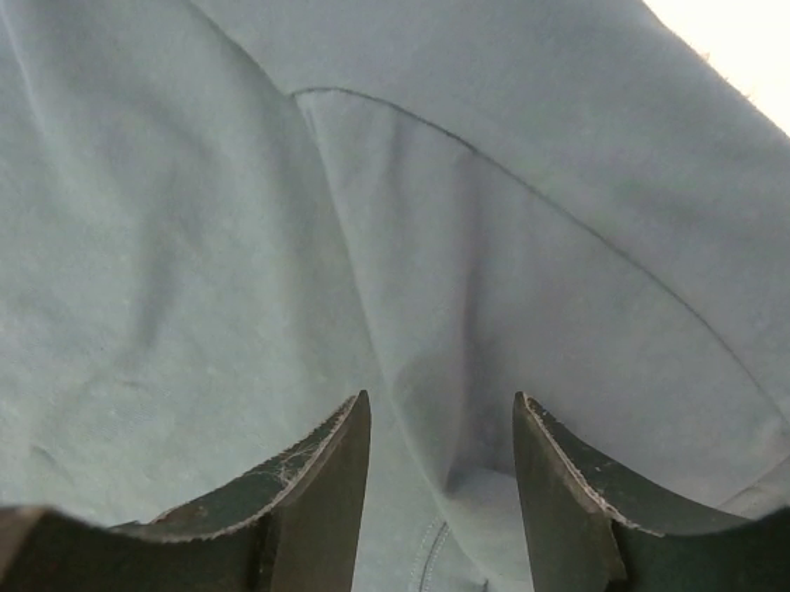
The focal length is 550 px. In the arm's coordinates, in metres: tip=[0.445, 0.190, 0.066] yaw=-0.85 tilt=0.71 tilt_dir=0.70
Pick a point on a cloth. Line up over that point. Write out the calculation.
Cloth: pixel (278, 206)
Going straight down, the gripper lands at: (438, 379)
Offset right in the image ≈ -0.055 m
Offset up in the image ≈ 0.059 m
Image right, in the arm's axes = (cos(yaw), sin(yaw)) = (cos(-0.85), sin(-0.85)) = (0.660, -0.751)
Image up, in the arm's axes = (-sin(yaw), cos(yaw)) = (0.751, 0.660)
Move = offset right * image right + offset up * image up = -0.055 * (0.660, -0.751) + 0.059 * (0.751, 0.660) = (0.008, 0.080) m
Goal = tip + move = (0.445, 0.190) + (0.008, 0.080) = (0.453, 0.270) m
Distance to move = sqrt(0.008^2 + 0.080^2) = 0.080 m
Lined up before the move (within 0.02 m)? 0.080 >= 0.02, so no
